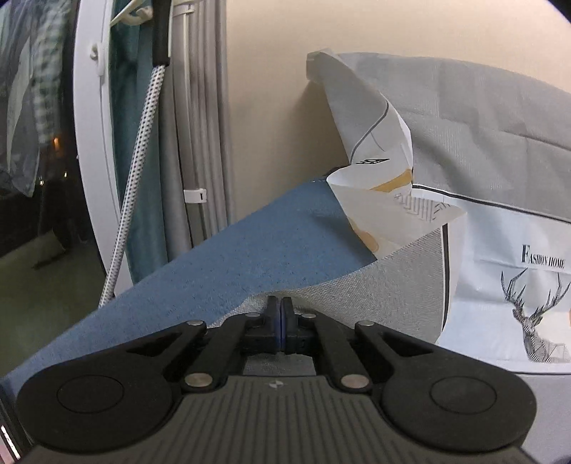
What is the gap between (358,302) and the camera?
139mm

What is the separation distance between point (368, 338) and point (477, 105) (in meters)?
0.430

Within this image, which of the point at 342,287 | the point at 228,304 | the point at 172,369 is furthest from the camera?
the point at 228,304

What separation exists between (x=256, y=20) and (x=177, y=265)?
0.633 metres

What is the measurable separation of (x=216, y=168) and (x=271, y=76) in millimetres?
269

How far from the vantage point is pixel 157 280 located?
0.200 metres

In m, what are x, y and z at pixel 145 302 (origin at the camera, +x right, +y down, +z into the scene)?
(-0.100, 0.048, 0.175)

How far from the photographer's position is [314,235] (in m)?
0.271

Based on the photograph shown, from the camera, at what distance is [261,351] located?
9.4 cm

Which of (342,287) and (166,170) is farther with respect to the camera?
(166,170)

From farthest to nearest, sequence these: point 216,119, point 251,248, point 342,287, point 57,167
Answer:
1. point 57,167
2. point 216,119
3. point 251,248
4. point 342,287

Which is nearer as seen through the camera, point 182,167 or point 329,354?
point 329,354

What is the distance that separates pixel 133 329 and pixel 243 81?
0.626 metres

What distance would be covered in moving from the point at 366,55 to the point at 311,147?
270mm

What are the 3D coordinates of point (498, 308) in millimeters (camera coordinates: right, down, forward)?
(383, 122, 327)

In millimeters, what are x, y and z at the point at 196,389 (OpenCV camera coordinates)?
(-20, 37, 55)

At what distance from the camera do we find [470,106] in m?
0.296

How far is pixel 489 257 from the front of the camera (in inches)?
12.65

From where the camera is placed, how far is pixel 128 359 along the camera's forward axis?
61 millimetres

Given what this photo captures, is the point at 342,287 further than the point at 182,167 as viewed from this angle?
No

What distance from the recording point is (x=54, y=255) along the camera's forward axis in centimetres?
155.6

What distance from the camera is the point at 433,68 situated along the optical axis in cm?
31.0

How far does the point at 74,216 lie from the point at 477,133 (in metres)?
2.202
